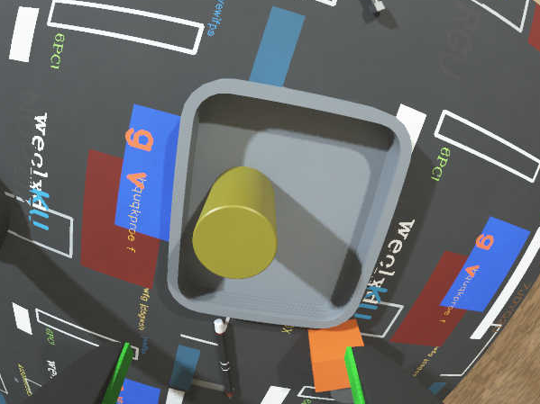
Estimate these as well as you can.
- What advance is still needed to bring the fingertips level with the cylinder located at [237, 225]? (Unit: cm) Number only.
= 7.1
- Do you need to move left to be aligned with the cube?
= No
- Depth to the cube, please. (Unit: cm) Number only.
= 23.9
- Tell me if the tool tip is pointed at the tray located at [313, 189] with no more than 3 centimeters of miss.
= No
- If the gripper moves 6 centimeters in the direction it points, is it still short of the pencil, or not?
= Yes
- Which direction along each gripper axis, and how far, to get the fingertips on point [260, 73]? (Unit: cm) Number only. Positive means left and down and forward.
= (-0.7, -7.9, 14.3)
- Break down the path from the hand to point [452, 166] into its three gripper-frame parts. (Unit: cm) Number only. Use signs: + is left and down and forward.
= (-14.9, -1.9, 14.0)
